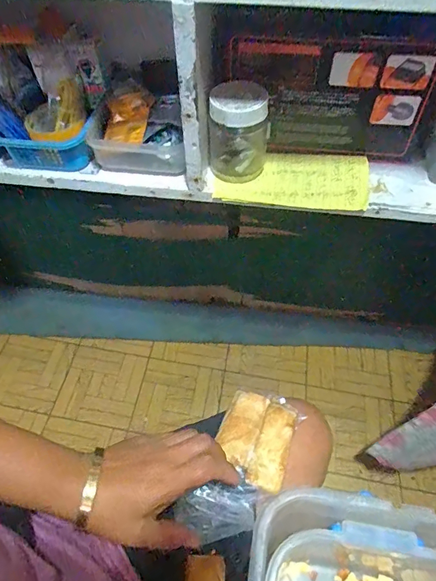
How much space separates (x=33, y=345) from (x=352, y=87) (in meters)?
1.045

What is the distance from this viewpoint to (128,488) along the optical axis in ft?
1.054

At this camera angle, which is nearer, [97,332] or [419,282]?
[419,282]

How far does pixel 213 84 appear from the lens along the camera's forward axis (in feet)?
1.592

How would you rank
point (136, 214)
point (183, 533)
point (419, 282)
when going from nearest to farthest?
point (183, 533) → point (136, 214) → point (419, 282)

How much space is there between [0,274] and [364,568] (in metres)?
1.128

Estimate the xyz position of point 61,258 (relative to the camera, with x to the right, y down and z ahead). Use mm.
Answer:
(-446, -91, 1136)

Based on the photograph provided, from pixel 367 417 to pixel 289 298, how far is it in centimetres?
37.8

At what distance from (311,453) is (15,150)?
544 mm

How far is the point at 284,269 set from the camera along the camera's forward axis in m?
1.131

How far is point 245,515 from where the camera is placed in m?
0.368

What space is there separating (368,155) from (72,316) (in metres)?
0.976

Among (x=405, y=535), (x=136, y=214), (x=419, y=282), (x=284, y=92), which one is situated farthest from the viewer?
(x=419, y=282)

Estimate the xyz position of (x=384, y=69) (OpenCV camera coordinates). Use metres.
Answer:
(0.191, -0.254, 0.456)

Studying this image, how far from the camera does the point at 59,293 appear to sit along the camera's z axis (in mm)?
1201

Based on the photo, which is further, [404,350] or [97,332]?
[97,332]

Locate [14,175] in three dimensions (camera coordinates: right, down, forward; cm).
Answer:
(-29.2, -16.5, 57.0)

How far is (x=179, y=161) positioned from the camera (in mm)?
531

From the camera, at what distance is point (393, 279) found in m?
1.091

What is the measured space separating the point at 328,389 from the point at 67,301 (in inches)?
31.27

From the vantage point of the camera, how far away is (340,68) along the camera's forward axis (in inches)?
18.30

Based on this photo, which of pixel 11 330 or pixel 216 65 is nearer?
pixel 216 65

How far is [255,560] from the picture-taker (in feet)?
1.292
